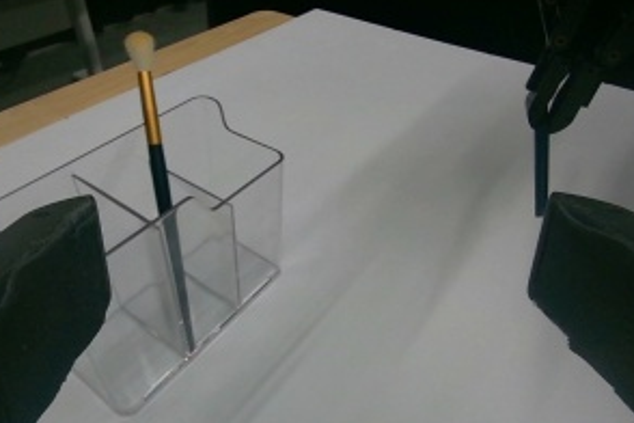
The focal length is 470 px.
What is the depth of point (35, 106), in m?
0.48
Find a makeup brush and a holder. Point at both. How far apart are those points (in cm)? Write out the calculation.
Makeup brush: at (139, 42), depth ~ 22.1 cm
Holder: at (201, 251), depth ~ 21.5 cm
Difference in the image plane ~ 10.4 cm
Depth difference = 22.1 - 21.5 = 0.6 cm
Straight-line distance = sqrt(difference in the image plane**2 + depth difference**2) = sqrt(10.4**2 + 0.6**2) = 10.4 cm
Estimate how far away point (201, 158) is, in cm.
27.5
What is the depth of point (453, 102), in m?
0.47
